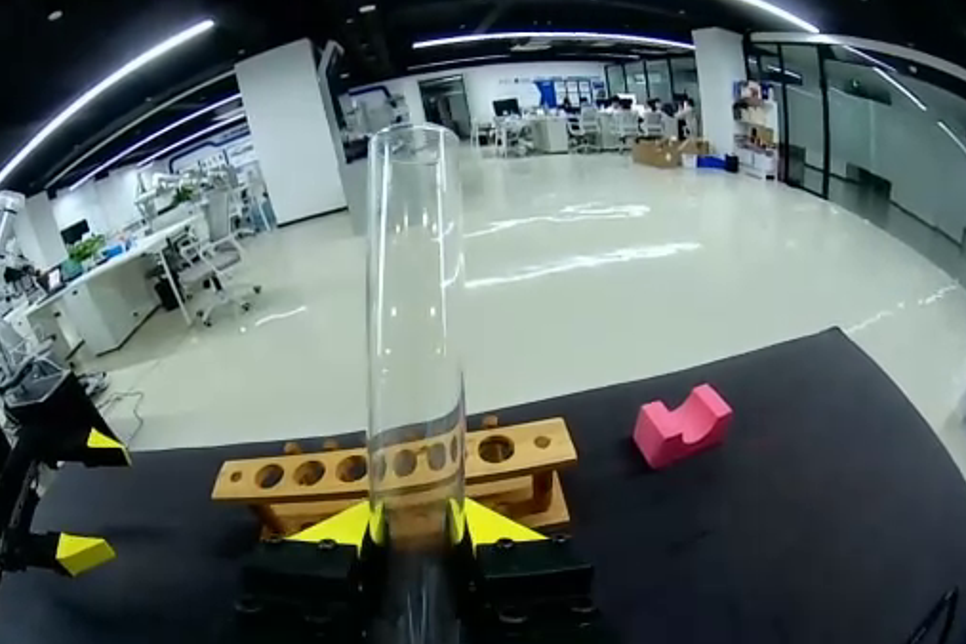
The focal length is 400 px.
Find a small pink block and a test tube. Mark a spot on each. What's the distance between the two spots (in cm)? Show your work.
Small pink block: pixel (667, 433), depth ~ 26.7 cm
Test tube: pixel (418, 404), depth ~ 8.9 cm
Gap in the image plane ~ 19.2 cm
Depth gap = 26.7 - 8.9 = 17.8 cm
Distance = sqrt(gap in the image plane**2 + depth gap**2) = sqrt(19.2**2 + 17.8**2) = 26.2 cm
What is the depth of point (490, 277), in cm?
256.8
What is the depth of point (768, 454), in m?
0.26
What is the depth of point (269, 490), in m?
0.24
